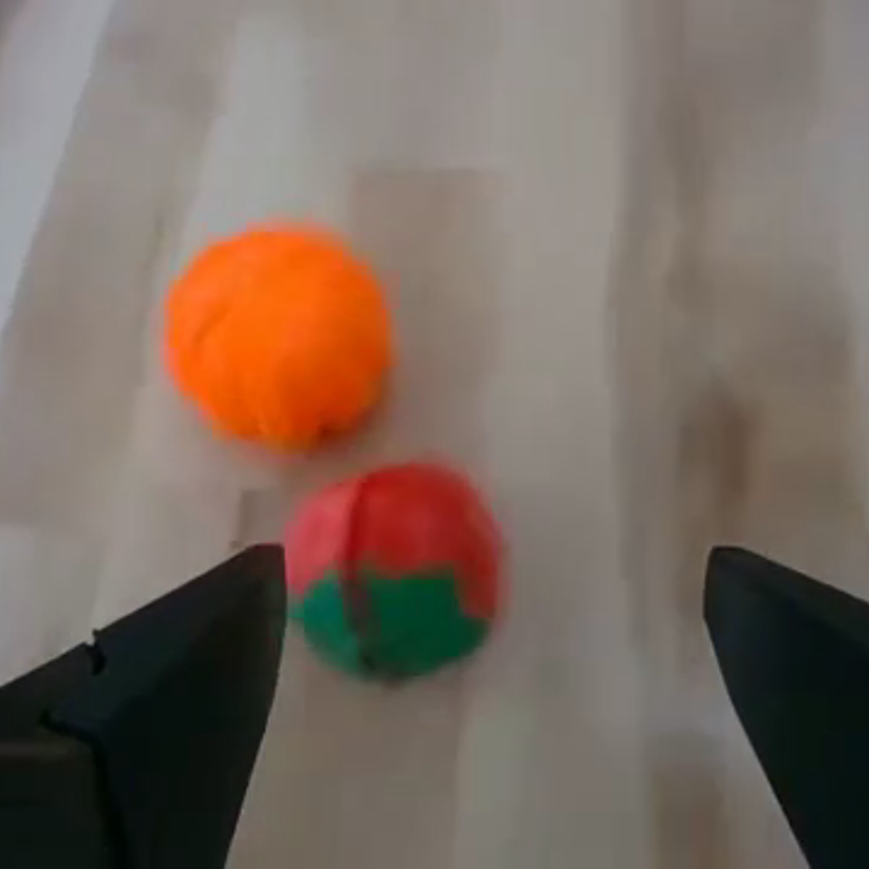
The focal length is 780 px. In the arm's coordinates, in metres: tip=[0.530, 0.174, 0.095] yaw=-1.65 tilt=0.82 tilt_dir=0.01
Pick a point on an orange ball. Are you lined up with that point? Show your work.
Orange ball: pixel (278, 336)
Spot straight below the gripper: (504, 670)
Gap right in the image: about -0.044 m
Gap up in the image: about 0.062 m
Image right, in the arm's axes = (cos(yaw), sin(yaw)) = (cos(-1.65), sin(-1.65)) = (-0.079, -0.997)
Image up, in the arm's axes = (-sin(yaw), cos(yaw)) = (0.997, -0.079)
Move = gap right * image right + gap up * image up = -0.044 * (-0.079, -0.997) + 0.062 * (0.997, -0.079) = (0.065, 0.039) m
Target = tip + move = (0.530, 0.174) + (0.065, 0.039) = (0.595, 0.213) m
Length of the move = sqrt(0.065^2 + 0.039^2) = 0.076 m
Lined up (within 0.02 m)? 0.076 >= 0.02, so no
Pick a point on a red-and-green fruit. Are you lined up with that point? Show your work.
Red-and-green fruit: pixel (389, 573)
Spot straight below the gripper: (504, 670)
Gap right in the image: about -0.020 m
Gap up in the image: about 0.009 m
Image right, in the arm's axes = (cos(yaw), sin(yaw)) = (cos(-1.65), sin(-1.65)) = (-0.079, -0.997)
Image up, in the arm's axes = (-sin(yaw), cos(yaw)) = (0.997, -0.079)
Move = gap right * image right + gap up * image up = -0.020 * (-0.079, -0.997) + 0.009 * (0.997, -0.079) = (0.011, 0.019) m
Target = tip + move = (0.530, 0.174) + (0.011, 0.019) = (0.541, 0.193) m
Length of the move = sqrt(0.011^2 + 0.019^2) = 0.022 m
Lined up (within 0.02 m)? 0.022 >= 0.02, so no
